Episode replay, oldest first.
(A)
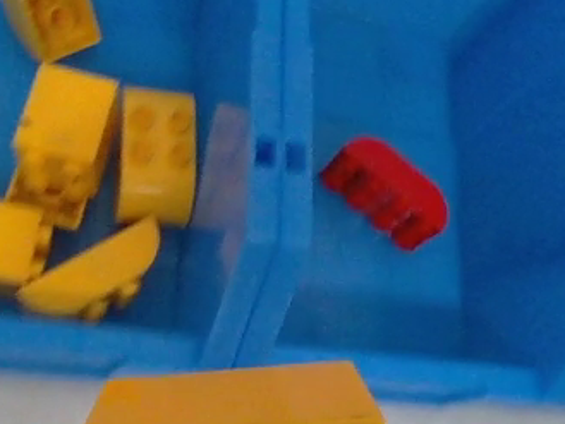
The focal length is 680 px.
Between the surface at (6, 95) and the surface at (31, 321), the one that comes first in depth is the surface at (31, 321).
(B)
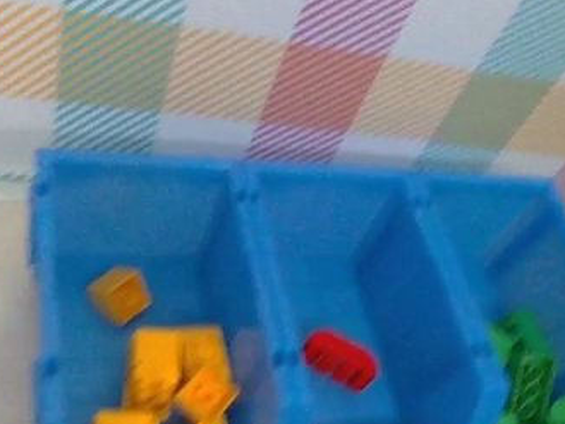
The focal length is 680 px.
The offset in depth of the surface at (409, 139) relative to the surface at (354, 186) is 10.5 cm.
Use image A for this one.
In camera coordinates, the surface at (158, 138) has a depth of 29.5 cm.
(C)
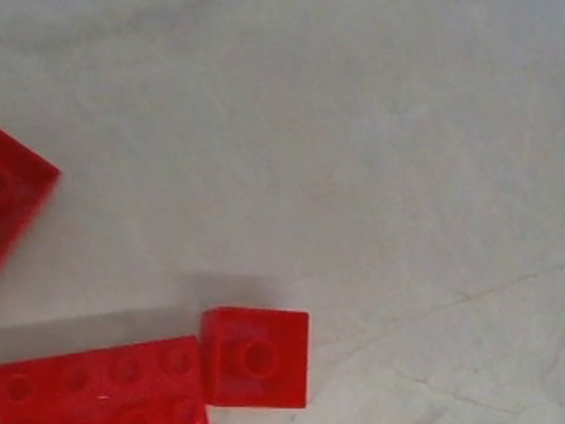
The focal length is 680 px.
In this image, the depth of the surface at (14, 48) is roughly 22.9 cm.
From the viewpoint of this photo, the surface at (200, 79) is 25.1 cm away.
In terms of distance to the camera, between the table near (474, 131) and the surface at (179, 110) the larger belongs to the table near (474, 131).
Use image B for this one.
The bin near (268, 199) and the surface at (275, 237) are 5.0 cm apart.
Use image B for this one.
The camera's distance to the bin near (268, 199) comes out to 55.1 cm.
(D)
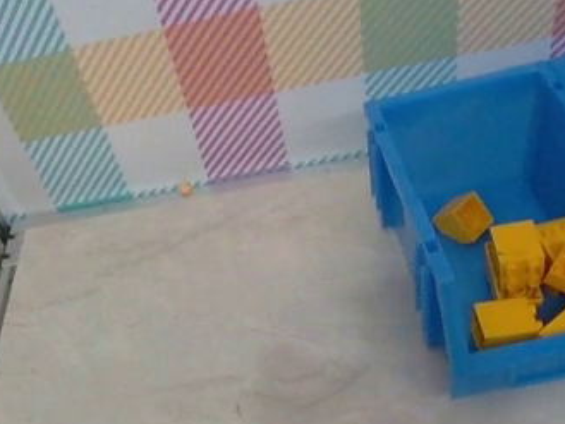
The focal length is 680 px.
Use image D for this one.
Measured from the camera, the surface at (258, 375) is 53.0 cm away.
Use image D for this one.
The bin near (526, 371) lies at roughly 46.6 cm from the camera.
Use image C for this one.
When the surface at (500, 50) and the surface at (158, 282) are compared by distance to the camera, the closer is the surface at (158, 282).
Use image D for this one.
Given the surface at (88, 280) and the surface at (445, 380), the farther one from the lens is the surface at (88, 280).
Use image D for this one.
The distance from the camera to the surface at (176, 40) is 62.8 cm.
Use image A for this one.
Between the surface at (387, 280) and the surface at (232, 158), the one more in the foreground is the surface at (232, 158).
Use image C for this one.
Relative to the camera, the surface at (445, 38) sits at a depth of 29.5 cm.
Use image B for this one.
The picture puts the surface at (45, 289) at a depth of 40.5 cm.
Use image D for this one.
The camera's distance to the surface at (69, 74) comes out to 64.0 cm.
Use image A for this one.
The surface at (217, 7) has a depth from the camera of 31.4 cm.
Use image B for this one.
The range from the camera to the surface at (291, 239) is 59.9 cm.
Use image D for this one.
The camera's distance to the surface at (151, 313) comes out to 59.5 cm.
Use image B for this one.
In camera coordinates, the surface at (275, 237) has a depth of 58.8 cm.
